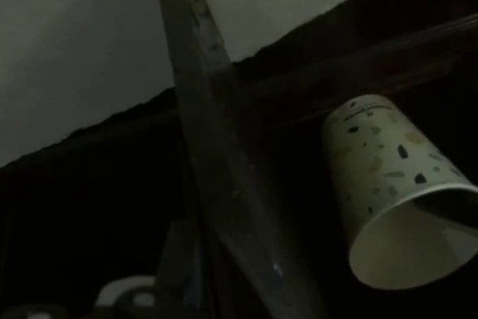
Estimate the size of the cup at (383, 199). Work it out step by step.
Real size ~ 12.1 cm
Endpoints: (322, 141), (457, 269)
Size in the image = sqrt((457 - 322)**2 + (269 - 141)**2) = 186 px
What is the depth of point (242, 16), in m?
0.358
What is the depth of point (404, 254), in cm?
34.6
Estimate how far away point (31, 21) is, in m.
0.333
